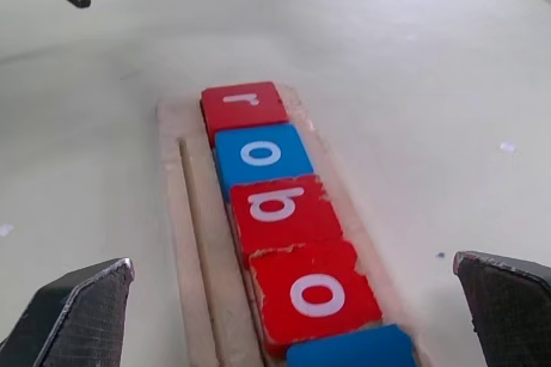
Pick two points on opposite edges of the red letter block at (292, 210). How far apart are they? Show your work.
Actual size ≈ 3.0 cm
Edge pixels: (236, 228), (328, 200)
Apparent size = √((328 − 236)² + (228 − 200)²) = 96 px
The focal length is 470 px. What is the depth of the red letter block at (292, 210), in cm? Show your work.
Distance = focal length × actual size / apparent size = 470 × 3.0 / 96 = 14.7 cm
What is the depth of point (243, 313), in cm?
12.9
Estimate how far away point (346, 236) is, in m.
0.146
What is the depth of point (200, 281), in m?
0.138
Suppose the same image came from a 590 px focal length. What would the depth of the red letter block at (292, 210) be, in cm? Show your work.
Distance = focal length × actual size / apparent size = 590 × 3.0 / 96 = 18.4 cm
